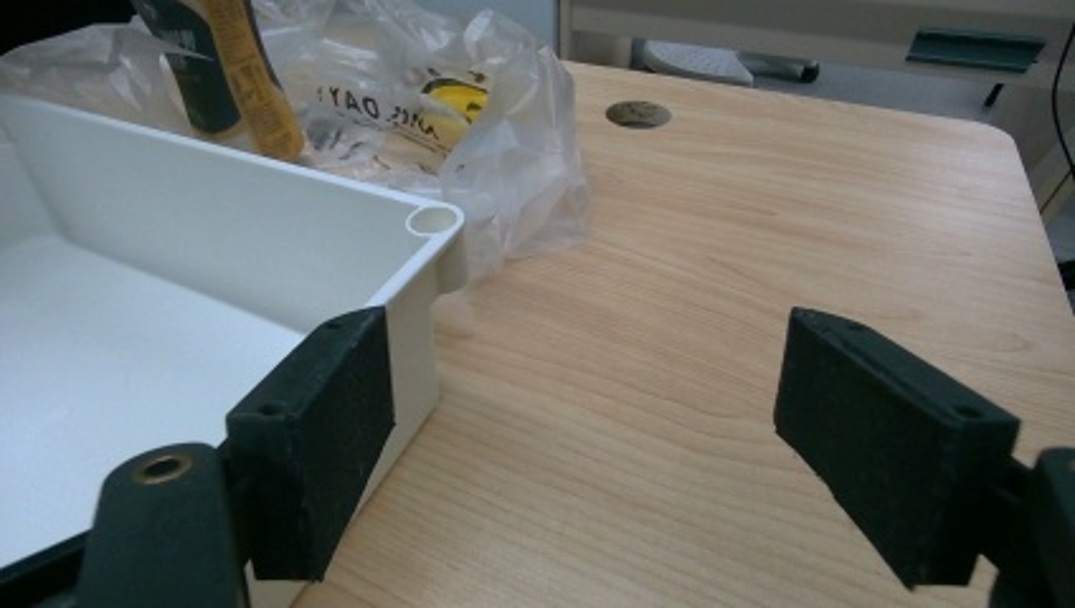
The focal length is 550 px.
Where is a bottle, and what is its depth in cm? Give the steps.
Location: (239, 115)
Opposite edges: (181, 96), (265, 54)
Size in the image = sqrt((265 - 181)^2 + (96 - 54)^2) = 94 px
Actual size: about 5.2 cm
Distance from the camera = focal length * actual size / size in the image = 550 * 5.2 / 94 = 30.4 cm
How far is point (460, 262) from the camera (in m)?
0.182
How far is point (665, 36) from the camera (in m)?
1.372
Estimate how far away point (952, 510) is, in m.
0.065
